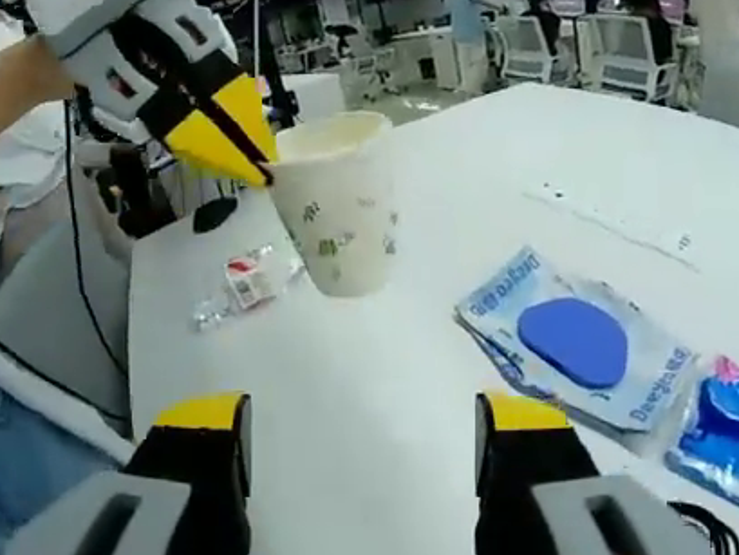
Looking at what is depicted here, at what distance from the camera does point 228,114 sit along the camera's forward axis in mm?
145

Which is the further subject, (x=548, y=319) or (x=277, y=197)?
(x=548, y=319)

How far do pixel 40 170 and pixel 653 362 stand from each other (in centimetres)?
97.8

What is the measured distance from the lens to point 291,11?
4.468m

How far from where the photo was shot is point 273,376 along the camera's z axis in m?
0.345

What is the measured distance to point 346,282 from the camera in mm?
187

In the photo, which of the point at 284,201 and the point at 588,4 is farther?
the point at 588,4

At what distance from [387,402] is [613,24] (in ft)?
9.108

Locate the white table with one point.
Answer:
(660, 277)

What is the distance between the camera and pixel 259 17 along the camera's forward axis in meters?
0.557

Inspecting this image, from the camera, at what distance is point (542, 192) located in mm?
493

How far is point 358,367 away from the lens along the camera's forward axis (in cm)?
33.5

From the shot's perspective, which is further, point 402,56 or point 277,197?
point 402,56

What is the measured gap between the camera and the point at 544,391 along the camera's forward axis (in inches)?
10.22

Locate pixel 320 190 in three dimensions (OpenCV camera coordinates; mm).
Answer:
(-20, -36, 154)

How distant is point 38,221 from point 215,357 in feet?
1.785

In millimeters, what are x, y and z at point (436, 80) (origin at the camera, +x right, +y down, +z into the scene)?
(867, -2441, 4254)

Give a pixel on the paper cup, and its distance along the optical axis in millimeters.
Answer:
(340, 226), 166 millimeters

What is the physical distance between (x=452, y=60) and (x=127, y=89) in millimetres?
4354
